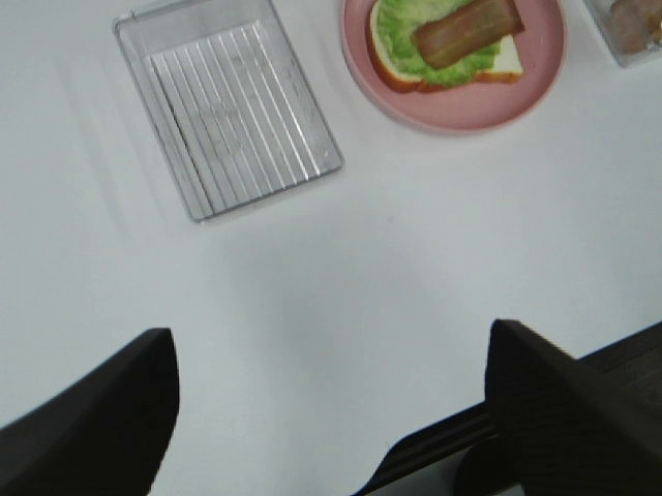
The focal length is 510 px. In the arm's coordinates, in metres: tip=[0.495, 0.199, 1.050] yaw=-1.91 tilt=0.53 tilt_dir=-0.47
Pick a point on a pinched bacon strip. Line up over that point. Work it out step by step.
Pinched bacon strip: at (445, 40)
Where the gripper would land: (291, 321)
Offset right in the picture ≈ 0.132 m
Offset up in the picture ≈ 0.250 m
Picture right, in the arm's axes = (cos(yaw), sin(yaw)) = (cos(-1.91), sin(-1.91)) = (-0.333, -0.943)
Picture up, in the arm's axes = (-sin(yaw), cos(yaw)) = (0.943, -0.333)
Move = offset right × picture right + offset up × picture up = 0.132 × (-0.333, -0.943) + 0.250 × (0.943, -0.333) = (0.192, -0.208) m
Target = tip + move = (0.495, 0.199) + (0.192, -0.208) = (0.687, -0.009) m
Distance to move = √(0.192² + (-0.208)²) = 0.283 m
Lined up before the move (within 0.02 m)? 0.283 ≥ 0.02, so no
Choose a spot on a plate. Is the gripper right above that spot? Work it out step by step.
Plate: at (477, 105)
Where the gripper would land: (291, 321)
Offset right in the picture ≈ 0.169 m
Offset up in the picture ≈ 0.200 m
Picture right, in the arm's axes = (cos(yaw), sin(yaw)) = (cos(-1.91), sin(-1.91)) = (-0.333, -0.943)
Picture up, in the arm's axes = (-sin(yaw), cos(yaw)) = (0.943, -0.333)
Move = offset right × picture right + offset up × picture up = 0.169 × (-0.333, -0.943) + 0.200 × (0.943, -0.333) = (0.132, -0.226) m
Target = tip + move = (0.495, 0.199) + (0.132, -0.226) = (0.627, -0.027) m
Distance to move = √(0.132² + (-0.226)²) = 0.262 m
Lined up (within 0.02 m)? 0.262 ≥ 0.02, so no
